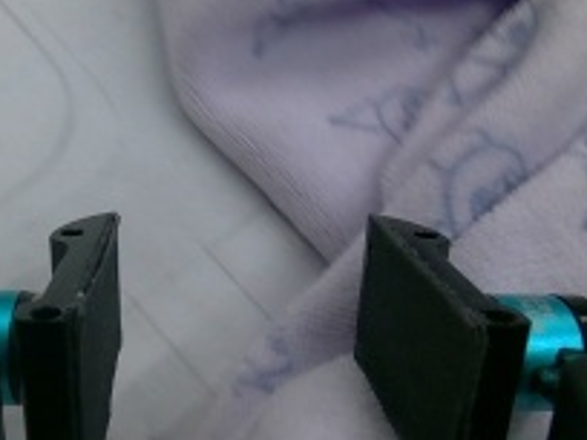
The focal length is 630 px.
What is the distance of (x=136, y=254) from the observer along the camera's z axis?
0.411 feet

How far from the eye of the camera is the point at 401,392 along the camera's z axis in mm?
82

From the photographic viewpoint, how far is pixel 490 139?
0.419 ft

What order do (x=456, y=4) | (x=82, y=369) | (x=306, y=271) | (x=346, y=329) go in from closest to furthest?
(x=82, y=369) < (x=346, y=329) < (x=306, y=271) < (x=456, y=4)

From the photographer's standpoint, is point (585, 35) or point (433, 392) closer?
point (433, 392)

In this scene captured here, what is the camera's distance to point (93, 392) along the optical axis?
0.245ft

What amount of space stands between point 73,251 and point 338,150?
6.3 centimetres

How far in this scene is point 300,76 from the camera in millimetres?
136

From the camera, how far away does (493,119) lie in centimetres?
13.0

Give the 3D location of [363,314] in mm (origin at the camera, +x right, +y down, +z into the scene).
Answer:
(10, 14, 95)

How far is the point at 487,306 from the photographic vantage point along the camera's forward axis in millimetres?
74

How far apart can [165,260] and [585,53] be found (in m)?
0.096

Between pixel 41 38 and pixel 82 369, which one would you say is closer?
pixel 82 369

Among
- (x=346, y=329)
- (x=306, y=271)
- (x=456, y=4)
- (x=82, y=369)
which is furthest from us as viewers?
(x=456, y=4)

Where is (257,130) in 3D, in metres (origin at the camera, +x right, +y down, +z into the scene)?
(-0.008, -0.018, 0.129)

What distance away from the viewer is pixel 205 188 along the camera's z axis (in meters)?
0.139

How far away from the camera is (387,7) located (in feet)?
0.504

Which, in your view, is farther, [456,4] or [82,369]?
[456,4]

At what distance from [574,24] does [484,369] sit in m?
0.100

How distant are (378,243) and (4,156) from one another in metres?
0.082

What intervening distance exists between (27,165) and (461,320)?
0.096 metres

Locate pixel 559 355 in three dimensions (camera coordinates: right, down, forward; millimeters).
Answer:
(31, 16, 80)

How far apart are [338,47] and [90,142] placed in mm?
59
